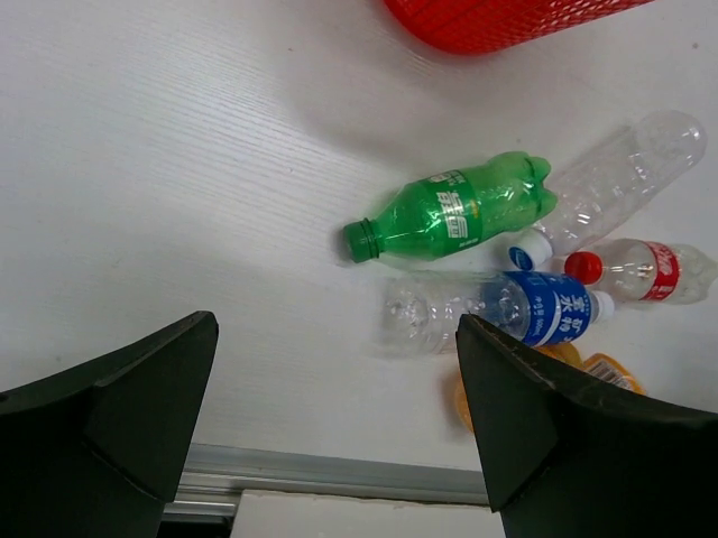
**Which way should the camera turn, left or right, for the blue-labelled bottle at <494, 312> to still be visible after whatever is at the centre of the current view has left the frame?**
right

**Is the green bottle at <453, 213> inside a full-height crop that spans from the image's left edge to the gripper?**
no

